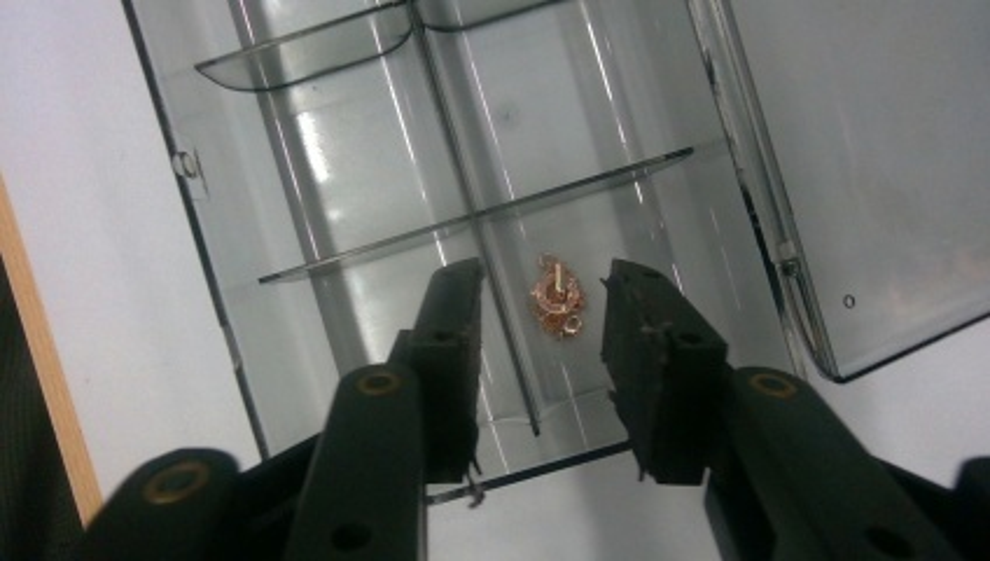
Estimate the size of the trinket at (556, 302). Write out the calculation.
Physical size ≈ 2.3 cm
Edges: (556, 258), (556, 335)
Size in the image = 335 - 258 = 77 px
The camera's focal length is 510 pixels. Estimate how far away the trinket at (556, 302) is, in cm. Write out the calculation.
Depth = focal length · physical size / size in the image = 510 · 2.3 / 77 = 15.2 cm
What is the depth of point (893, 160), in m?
0.153
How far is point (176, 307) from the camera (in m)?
0.161
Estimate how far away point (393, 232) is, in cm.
15.6
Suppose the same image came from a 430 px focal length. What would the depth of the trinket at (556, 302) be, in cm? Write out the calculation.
Depth = focal length · physical size / size in the image = 430 · 2.3 / 77 = 12.8 cm
